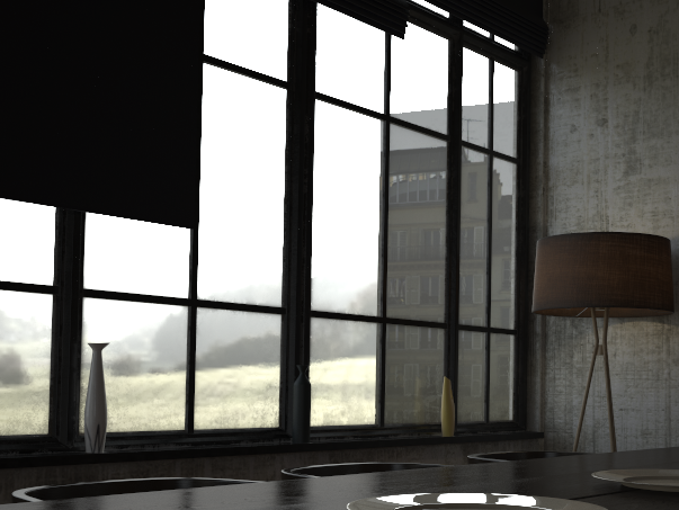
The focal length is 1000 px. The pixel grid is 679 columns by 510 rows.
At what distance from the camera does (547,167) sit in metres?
6.09

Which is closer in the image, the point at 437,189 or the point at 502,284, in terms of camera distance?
the point at 437,189

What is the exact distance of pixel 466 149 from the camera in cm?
568

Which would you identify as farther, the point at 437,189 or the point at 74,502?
the point at 437,189

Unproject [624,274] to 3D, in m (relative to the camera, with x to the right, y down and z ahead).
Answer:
(1.43, 0.09, 4.91)

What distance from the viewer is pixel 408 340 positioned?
520cm

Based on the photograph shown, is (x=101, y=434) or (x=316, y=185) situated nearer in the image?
(x=101, y=434)

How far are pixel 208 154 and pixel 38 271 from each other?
0.94 meters

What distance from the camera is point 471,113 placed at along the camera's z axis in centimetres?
573

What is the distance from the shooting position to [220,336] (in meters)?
4.31

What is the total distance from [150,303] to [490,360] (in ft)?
7.69

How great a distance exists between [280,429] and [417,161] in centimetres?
168

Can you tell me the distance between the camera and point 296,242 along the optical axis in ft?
15.2

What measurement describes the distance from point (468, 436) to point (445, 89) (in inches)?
75.1

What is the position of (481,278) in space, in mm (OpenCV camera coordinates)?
(815, 134, 5703)

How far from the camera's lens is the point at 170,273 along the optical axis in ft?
13.6

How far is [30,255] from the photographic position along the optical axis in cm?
373

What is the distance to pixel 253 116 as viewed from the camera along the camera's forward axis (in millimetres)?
4549

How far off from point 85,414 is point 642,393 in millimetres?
3161

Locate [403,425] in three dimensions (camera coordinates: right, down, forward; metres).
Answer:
(0.33, 0.88, 5.13)

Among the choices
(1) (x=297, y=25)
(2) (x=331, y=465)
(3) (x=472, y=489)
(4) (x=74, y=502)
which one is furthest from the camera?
(1) (x=297, y=25)

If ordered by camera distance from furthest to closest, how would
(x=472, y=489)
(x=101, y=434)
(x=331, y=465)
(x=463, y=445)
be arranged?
(x=463, y=445), (x=101, y=434), (x=331, y=465), (x=472, y=489)

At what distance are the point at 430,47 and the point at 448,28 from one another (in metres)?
0.18
